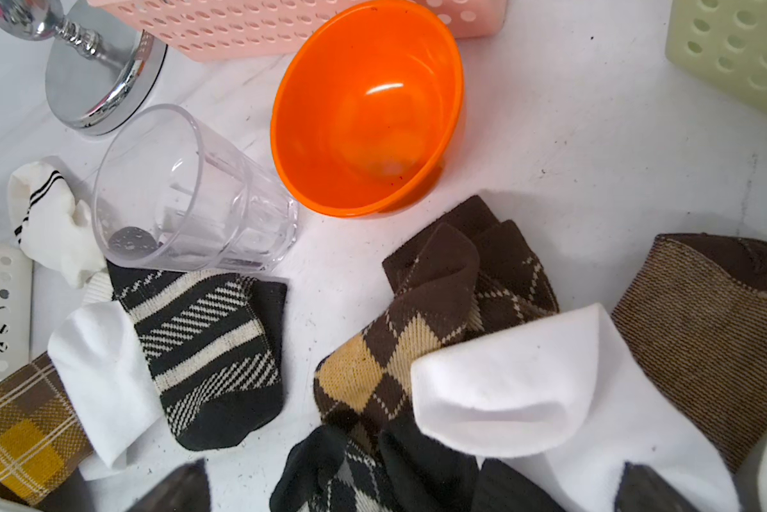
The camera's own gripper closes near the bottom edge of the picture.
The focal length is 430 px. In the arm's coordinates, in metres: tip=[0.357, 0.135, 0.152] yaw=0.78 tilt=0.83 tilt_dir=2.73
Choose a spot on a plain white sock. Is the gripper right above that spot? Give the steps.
Plain white sock: pixel (541, 392)
Going straight down, the gripper lands at: (488, 446)
Gap right in the image ≈ 0.019 m
Gap up in the image ≈ 0.018 m
Image right, in the arm's axes = (cos(yaw), sin(yaw)) = (cos(0.78), sin(0.78)) = (0.711, 0.703)
Image up, in the arm's axes = (-sin(yaw), cos(yaw)) = (-0.703, 0.711)
Move = gap right × image right + gap up × image up = 0.019 × (0.711, 0.703) + 0.018 × (-0.703, 0.711) = (0.001, 0.026) m
New position = tip + move = (0.357, 0.135) + (0.001, 0.026) = (0.358, 0.161) m
Length of the move = √(0.001² + 0.026²) = 0.026 m
Lined up (within 0.02 m)? 0.026 ≥ 0.02, so no
